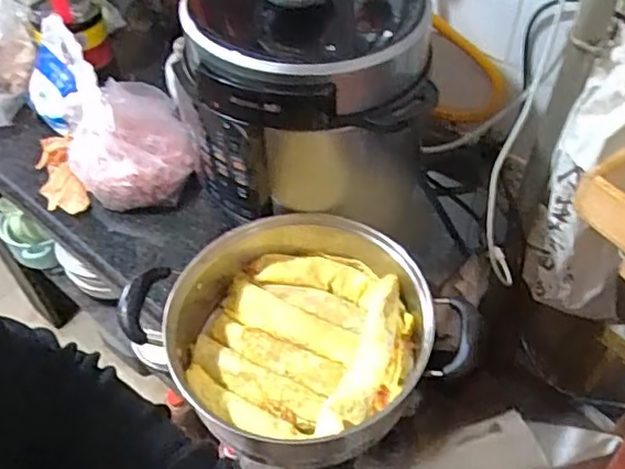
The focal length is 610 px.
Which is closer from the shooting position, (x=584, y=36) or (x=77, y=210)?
(x=584, y=36)

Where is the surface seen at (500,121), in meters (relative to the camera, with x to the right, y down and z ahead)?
(0.238, -0.143, 0.751)

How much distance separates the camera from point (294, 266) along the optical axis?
69.3cm

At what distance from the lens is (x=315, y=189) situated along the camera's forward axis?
79.6 centimetres

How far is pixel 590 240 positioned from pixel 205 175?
0.454m

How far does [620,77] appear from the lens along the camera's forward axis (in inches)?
22.42

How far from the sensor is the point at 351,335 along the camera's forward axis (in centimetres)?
63.4

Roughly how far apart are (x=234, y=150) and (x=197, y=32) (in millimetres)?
116

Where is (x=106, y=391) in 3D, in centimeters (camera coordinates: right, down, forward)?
(-11.1, 8.5, 34.6)

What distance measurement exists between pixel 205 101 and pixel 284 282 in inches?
8.50

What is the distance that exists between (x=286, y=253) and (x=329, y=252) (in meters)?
0.051

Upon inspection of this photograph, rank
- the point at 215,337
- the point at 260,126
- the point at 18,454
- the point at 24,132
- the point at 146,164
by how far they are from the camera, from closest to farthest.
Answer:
the point at 18,454
the point at 260,126
the point at 215,337
the point at 146,164
the point at 24,132

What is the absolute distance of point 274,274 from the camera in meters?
0.687

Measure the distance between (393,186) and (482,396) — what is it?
436mm

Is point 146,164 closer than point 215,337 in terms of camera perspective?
No

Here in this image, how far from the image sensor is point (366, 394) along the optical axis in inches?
22.79

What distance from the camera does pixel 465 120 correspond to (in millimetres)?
842

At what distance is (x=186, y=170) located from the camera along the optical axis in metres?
0.801

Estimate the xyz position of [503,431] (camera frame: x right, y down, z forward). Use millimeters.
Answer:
(221, 227, 695)

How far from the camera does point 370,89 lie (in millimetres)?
582

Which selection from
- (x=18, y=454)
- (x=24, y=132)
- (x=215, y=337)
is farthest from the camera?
(x=24, y=132)

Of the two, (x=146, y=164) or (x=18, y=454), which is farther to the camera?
(x=146, y=164)

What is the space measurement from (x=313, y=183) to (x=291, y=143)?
5.9 centimetres
